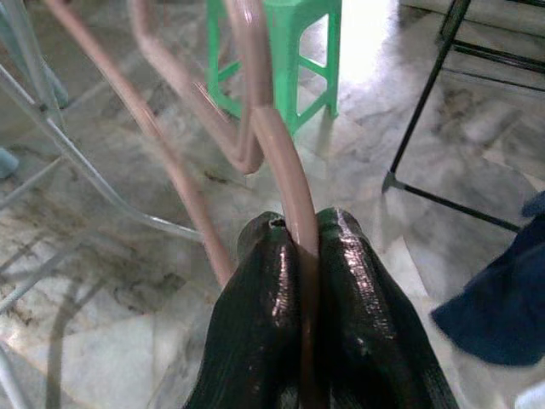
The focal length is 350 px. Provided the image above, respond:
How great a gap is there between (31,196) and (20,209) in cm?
4.2

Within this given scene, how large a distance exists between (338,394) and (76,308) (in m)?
0.871

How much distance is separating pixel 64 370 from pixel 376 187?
86.2 cm

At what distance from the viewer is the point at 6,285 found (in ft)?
2.615

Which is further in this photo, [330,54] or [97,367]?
[330,54]

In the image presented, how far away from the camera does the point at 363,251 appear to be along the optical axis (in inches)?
2.75

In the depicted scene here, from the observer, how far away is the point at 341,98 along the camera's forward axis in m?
1.194

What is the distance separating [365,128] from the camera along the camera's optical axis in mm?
1115

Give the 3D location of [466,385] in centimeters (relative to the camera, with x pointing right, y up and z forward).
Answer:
(39.0, -37.7, 70.2)

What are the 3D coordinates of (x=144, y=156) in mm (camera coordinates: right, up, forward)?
(-388, 132, 1022)

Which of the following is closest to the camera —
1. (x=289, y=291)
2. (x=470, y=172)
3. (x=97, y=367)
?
(x=289, y=291)

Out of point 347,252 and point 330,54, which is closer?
point 347,252

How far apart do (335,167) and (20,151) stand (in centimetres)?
94.2

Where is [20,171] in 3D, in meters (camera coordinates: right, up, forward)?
(-0.732, 0.084, 0.985)

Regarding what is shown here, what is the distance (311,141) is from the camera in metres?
1.074

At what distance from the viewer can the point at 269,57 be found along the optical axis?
8.8cm

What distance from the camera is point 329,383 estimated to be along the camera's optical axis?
0.210 ft

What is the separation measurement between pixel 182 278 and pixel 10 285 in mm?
398

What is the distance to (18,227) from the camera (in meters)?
0.879

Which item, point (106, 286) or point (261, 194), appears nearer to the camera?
point (106, 286)

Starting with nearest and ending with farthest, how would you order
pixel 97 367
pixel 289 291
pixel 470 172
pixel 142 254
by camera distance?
pixel 289 291
pixel 97 367
pixel 142 254
pixel 470 172

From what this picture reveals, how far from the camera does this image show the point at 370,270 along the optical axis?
0.066m
